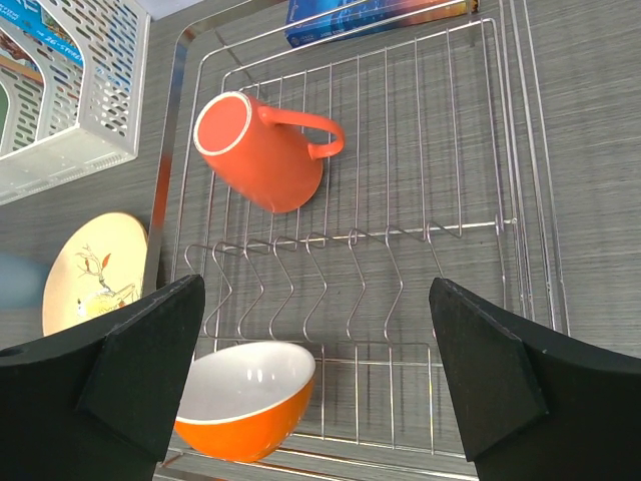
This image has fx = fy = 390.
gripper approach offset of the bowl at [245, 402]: 1.7 centimeters
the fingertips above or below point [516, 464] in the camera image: above
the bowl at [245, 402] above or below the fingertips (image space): below
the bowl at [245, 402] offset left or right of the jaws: left by 5.7 centimeters
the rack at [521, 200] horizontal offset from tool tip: right by 16.7 centimeters
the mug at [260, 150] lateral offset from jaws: left by 4.6 centimeters
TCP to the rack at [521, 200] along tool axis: 15.1 centimeters
